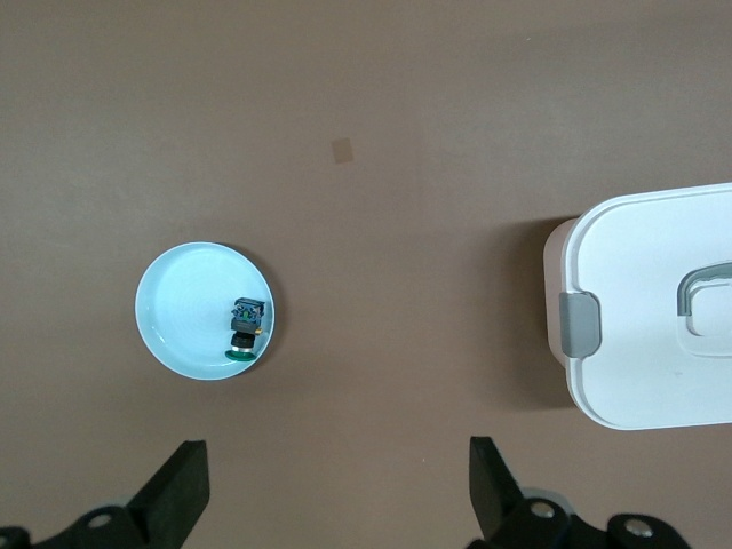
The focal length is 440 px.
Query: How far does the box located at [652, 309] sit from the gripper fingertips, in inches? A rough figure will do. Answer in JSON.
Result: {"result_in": 15}
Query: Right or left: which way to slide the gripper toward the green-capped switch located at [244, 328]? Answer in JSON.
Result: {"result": "left"}
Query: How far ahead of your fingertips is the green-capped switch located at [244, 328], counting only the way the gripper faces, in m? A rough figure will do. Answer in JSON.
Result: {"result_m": 0.40}
